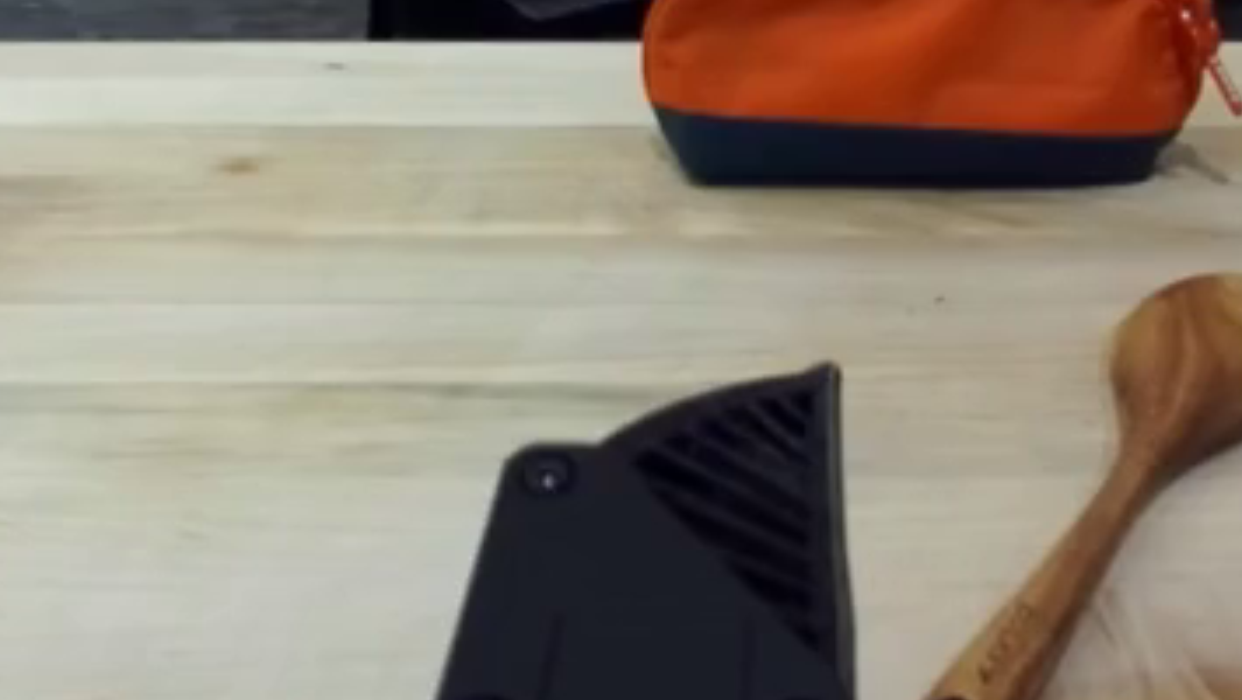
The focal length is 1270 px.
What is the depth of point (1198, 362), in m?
0.42
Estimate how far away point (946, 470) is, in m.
0.41
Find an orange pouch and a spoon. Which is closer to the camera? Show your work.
Orange pouch: pixel (939, 54), depth: about 52.2 cm
Spoon: pixel (1219, 355), depth: about 42.6 cm
Depths: 42.6 < 52.2
Answer: spoon
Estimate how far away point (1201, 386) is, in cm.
41.4
